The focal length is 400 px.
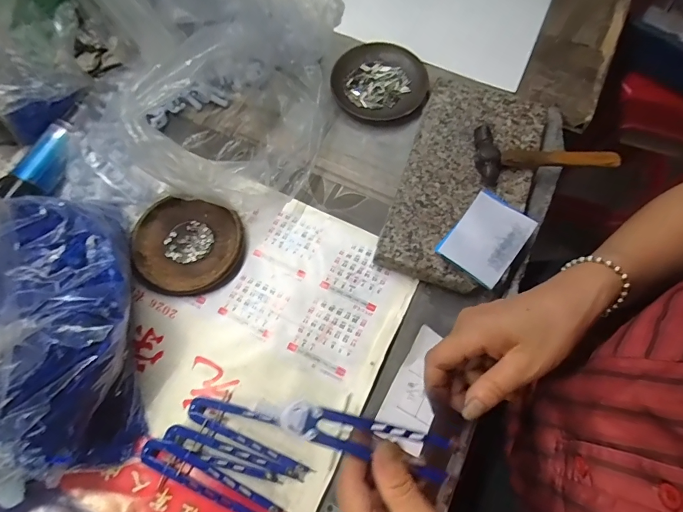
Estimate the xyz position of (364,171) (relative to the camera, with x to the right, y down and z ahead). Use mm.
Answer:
(27, -99, 470)

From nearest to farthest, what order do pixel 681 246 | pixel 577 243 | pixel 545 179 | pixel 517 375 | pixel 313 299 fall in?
1. pixel 517 375
2. pixel 681 246
3. pixel 313 299
4. pixel 545 179
5. pixel 577 243

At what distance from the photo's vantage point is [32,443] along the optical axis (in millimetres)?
298

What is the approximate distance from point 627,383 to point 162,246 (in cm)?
42.3

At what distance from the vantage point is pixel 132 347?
1.304 ft

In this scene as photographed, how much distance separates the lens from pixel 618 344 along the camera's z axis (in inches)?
10.94

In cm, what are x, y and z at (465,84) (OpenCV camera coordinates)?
(14.7, -20.3, 47.2)

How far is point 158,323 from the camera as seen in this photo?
0.408 metres

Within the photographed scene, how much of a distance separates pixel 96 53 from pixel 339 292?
457 millimetres

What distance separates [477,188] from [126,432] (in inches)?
16.35

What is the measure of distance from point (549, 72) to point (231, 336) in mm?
495

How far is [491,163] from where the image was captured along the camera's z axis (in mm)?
412

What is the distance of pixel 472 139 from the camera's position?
0.444 metres

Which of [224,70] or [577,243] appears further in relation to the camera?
[577,243]

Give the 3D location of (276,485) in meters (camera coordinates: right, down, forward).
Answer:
(-0.058, 0.204, 0.355)

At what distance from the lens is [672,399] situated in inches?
8.87

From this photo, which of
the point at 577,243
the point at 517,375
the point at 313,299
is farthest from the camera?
the point at 577,243

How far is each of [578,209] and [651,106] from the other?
0.298 m

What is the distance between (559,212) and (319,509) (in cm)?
86.6

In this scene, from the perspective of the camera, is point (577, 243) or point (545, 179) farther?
point (577, 243)

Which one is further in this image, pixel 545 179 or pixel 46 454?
pixel 545 179

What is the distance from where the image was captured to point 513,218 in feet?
1.345

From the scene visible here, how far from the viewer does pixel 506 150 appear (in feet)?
1.441
